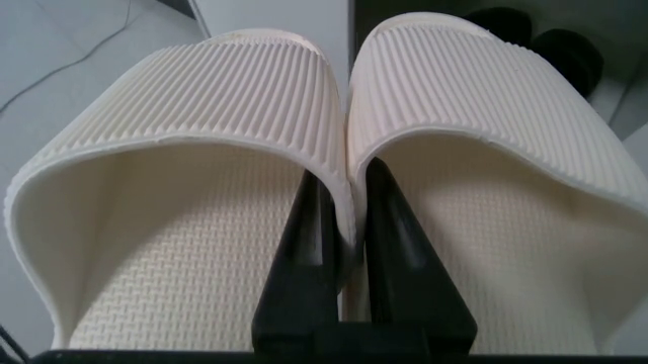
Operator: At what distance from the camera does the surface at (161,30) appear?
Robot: Approximately 118.5 cm
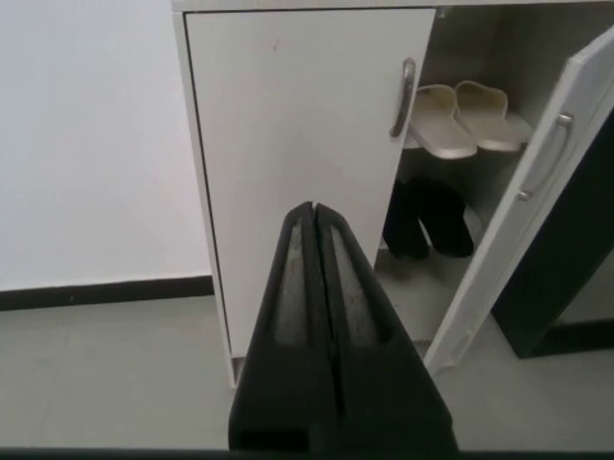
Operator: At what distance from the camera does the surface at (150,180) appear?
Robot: Approximately 91.7 cm
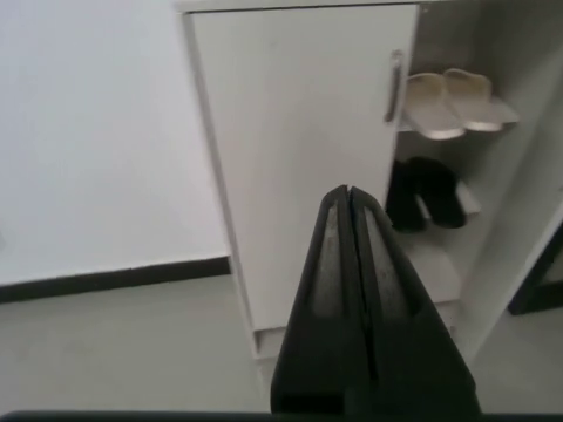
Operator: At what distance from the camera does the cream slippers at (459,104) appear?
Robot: Approximately 67.5 cm
